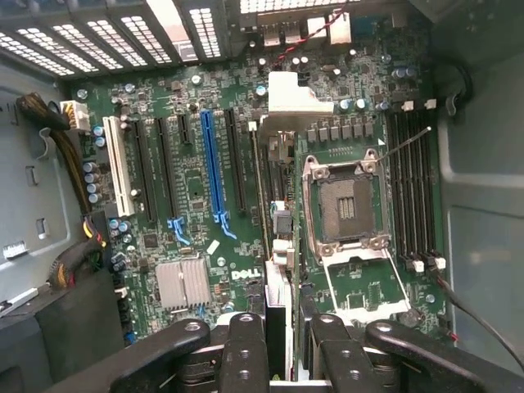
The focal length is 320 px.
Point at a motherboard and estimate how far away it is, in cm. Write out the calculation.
Position in the image: (211, 202)
Edges: (91, 202), (438, 176)
Size in pixels = √((438 − 91)² + (202 − 176)²) = 348 px
Physical size ≈ 31.7 cm
Depth = focal length × physical size / size in pixels = 320 × 31.7 / 348 = 29.1 cm
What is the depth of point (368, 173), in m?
0.295
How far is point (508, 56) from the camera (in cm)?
21.5
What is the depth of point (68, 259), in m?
0.227
